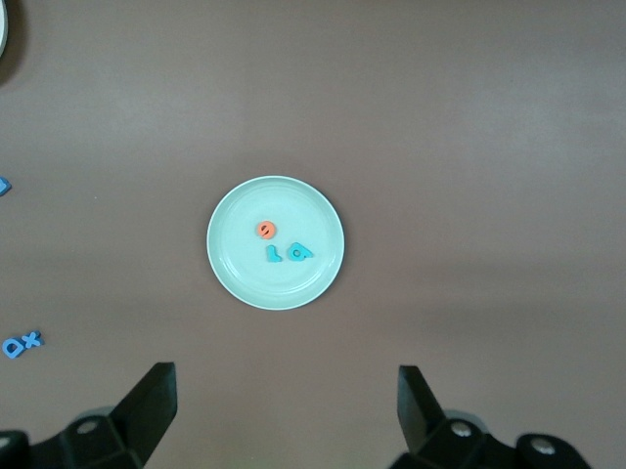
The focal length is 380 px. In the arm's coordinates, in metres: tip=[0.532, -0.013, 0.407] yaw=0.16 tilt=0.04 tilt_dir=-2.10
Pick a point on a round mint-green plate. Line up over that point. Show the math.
Round mint-green plate: at (272, 274)
Going straight down, the gripper lands at: (312, 236)
Offset right in the picture ≈ -0.061 m
Offset up in the picture ≈ -0.057 m
Picture right, in the arm's axes = (cos(yaw), sin(yaw)) = (cos(0.16), sin(0.16)) = (0.987, 0.159)
Picture up, in the arm's axes = (-sin(yaw), cos(yaw)) = (-0.159, 0.987)
Move = offset right · picture right + offset up · picture up = -0.061 · (0.987, 0.159) + (-0.057) · (-0.159, 0.987) = (-0.051, -0.066) m
Goal = tip + move = (0.532, -0.013) + (-0.051, -0.066) = (0.481, -0.079) m
Length of the move = √((-0.051)² + (-0.066)²) = 0.083 m
Lined up to begin with (within 0.02 m)? 0.083 ≥ 0.02, so no
